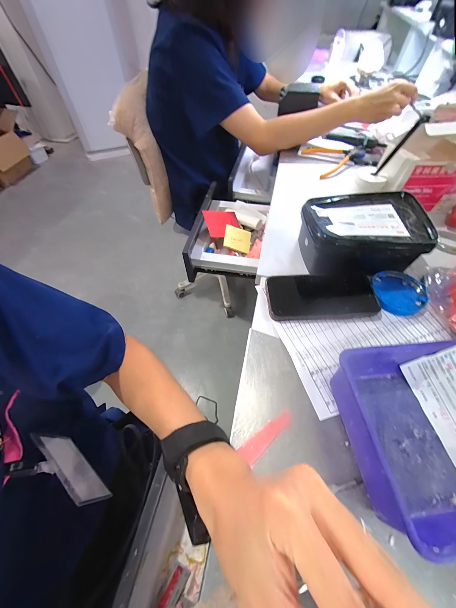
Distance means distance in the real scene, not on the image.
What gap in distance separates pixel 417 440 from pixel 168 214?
1002 mm

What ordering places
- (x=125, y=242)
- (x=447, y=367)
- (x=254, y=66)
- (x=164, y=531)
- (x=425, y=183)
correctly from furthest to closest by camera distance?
(x=125, y=242) > (x=254, y=66) > (x=425, y=183) > (x=164, y=531) > (x=447, y=367)

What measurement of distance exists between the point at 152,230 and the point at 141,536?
1751 millimetres

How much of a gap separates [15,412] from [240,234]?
1.937ft

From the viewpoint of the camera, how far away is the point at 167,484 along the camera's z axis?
35.4 cm

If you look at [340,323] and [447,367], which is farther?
[340,323]

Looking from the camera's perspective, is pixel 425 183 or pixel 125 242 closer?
pixel 425 183

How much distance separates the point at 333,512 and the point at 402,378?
0.234m

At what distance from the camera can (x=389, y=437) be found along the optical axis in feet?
0.848

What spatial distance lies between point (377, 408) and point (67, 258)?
2032 millimetres

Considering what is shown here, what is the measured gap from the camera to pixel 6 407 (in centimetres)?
23.5

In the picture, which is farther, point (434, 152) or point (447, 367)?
point (434, 152)

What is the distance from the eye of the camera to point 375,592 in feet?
0.347

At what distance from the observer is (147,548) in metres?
0.316

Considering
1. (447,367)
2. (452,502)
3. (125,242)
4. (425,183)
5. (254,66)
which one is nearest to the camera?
(452,502)

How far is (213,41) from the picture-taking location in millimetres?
613

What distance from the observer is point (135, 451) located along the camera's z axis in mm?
396

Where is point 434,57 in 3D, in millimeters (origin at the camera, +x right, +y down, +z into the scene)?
(699, -833, 807)

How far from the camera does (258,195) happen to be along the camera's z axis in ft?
2.630

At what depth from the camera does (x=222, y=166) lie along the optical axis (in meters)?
0.836

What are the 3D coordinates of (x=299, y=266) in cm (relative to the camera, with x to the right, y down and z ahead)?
(12.5, -6.6, 41.7)

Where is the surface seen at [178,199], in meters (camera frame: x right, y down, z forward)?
(-0.188, -0.401, 0.918)

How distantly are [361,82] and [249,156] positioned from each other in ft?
1.366
